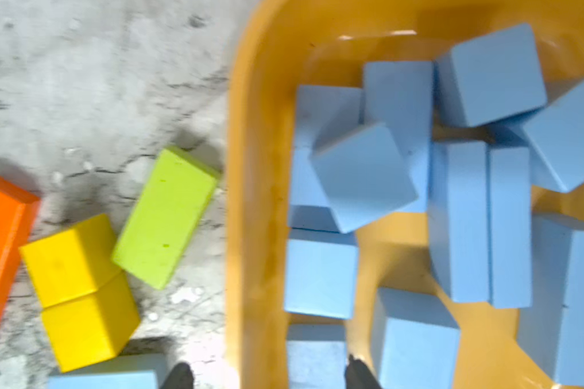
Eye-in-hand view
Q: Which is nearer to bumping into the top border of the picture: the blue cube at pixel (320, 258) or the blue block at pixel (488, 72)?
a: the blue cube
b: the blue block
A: b
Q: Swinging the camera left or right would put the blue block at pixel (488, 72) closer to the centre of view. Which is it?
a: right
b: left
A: a
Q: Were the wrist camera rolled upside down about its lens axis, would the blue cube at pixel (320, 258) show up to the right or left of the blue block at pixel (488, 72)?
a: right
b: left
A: a
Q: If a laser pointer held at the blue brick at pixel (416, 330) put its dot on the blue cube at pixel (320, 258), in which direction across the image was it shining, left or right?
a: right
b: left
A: b
